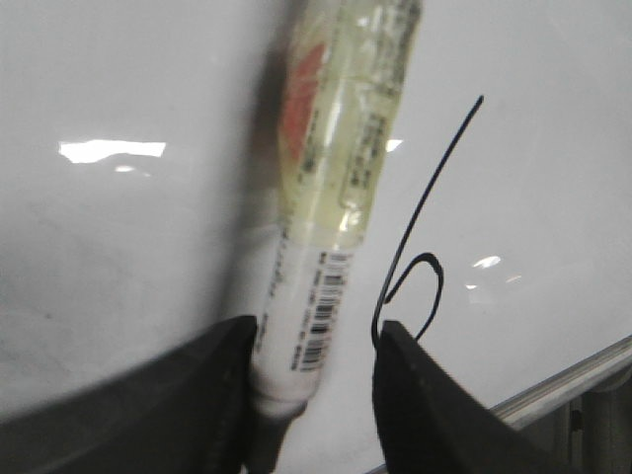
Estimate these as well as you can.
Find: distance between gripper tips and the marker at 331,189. 4.2 centimeters
